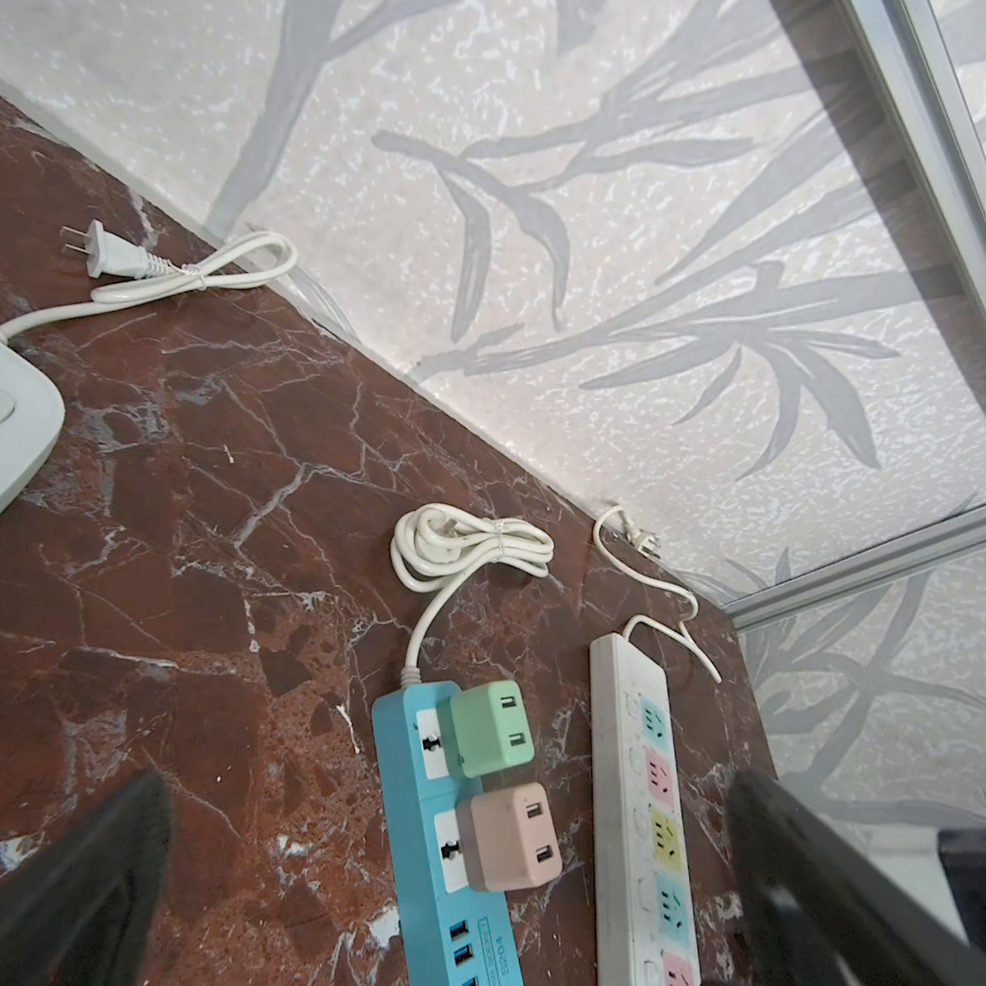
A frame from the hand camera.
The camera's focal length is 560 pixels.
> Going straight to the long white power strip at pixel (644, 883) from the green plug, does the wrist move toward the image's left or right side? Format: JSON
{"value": "right"}
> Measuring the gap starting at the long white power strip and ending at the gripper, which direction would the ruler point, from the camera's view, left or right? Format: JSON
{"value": "left"}
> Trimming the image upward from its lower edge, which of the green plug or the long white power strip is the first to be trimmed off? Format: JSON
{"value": "the long white power strip"}
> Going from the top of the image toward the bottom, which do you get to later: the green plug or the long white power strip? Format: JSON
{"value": "the long white power strip"}
